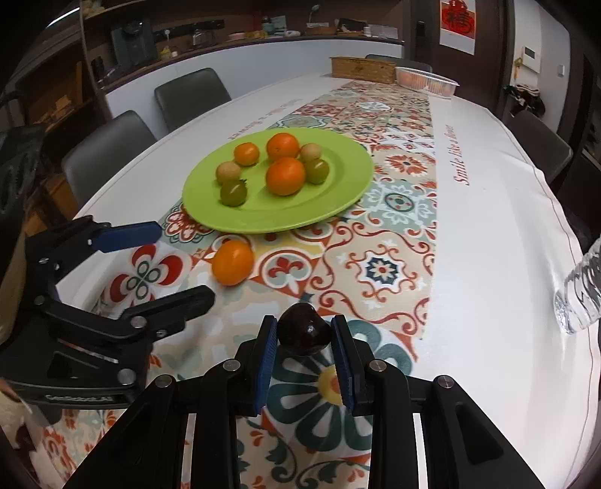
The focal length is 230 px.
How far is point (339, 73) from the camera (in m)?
0.72
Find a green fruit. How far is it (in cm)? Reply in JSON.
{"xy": [318, 169], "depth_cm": 22.2}
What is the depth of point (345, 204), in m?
0.19
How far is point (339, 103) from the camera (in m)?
0.46
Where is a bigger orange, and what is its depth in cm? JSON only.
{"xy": [284, 177], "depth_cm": 20.9}
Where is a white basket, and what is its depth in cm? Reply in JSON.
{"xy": [424, 82], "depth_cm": 57.9}
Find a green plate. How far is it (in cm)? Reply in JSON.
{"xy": [263, 213], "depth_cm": 20.6}
